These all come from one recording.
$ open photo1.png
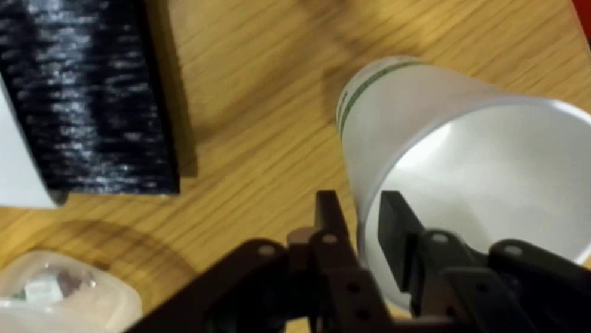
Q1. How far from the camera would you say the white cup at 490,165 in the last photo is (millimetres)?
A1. 212 mm

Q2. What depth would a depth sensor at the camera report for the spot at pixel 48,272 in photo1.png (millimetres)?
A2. 246 mm

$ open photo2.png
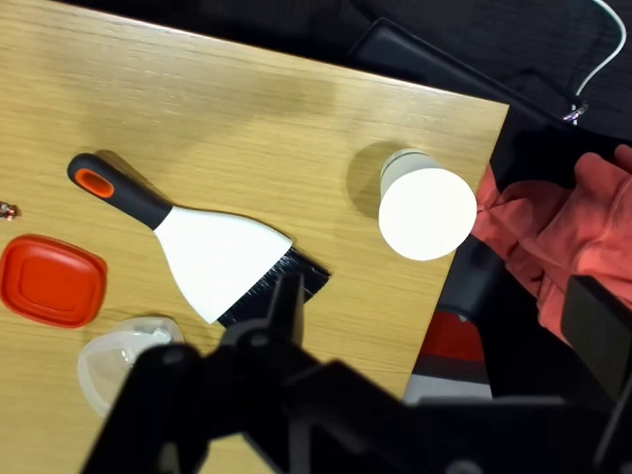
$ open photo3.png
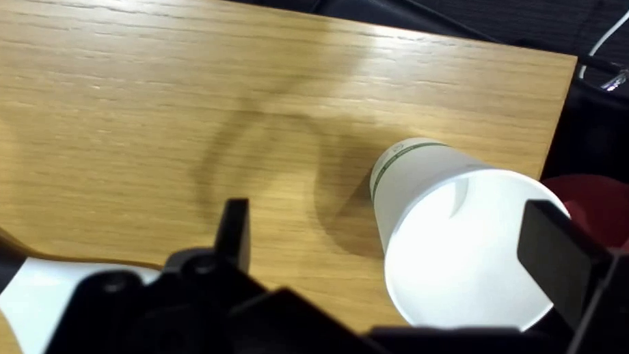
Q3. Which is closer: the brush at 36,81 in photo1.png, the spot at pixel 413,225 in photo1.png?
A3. the spot at pixel 413,225 in photo1.png

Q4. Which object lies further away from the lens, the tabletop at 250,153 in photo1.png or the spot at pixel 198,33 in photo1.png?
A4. the tabletop at 250,153 in photo1.png

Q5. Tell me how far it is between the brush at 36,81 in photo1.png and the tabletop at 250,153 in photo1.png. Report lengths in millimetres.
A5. 109 mm

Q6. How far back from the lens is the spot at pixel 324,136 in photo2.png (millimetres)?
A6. 503 mm

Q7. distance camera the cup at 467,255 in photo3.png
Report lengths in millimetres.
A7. 258 mm

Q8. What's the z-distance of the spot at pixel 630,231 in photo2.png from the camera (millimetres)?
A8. 563 mm

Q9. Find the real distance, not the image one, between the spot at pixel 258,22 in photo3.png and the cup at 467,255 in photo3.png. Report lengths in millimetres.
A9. 174 mm

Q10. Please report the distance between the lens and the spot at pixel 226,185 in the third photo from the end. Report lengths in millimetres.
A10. 252 mm

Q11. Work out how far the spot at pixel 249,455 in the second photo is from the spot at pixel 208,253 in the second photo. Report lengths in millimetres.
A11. 351 mm

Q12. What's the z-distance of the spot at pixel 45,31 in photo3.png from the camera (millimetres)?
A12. 281 mm

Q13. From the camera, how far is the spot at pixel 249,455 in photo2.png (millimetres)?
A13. 715 mm

